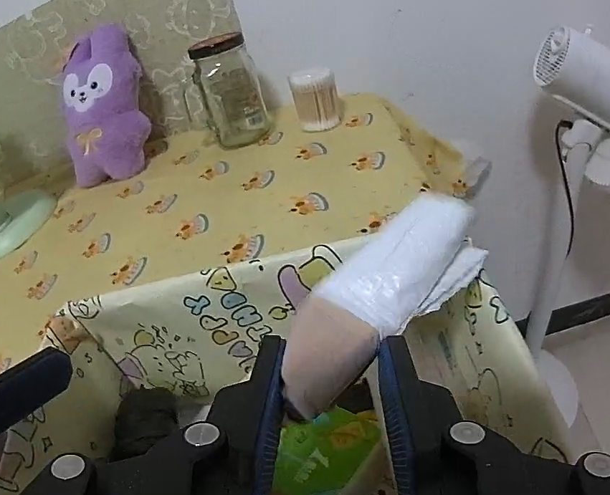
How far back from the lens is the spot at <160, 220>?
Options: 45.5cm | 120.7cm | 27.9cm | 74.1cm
45.5cm

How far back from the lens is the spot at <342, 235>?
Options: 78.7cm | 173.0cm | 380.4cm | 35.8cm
35.8cm

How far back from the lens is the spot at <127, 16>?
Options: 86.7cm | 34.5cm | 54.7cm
54.7cm

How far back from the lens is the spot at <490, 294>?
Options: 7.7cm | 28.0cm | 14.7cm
14.7cm

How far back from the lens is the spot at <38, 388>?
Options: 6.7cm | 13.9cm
13.9cm

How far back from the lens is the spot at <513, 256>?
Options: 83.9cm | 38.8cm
83.9cm

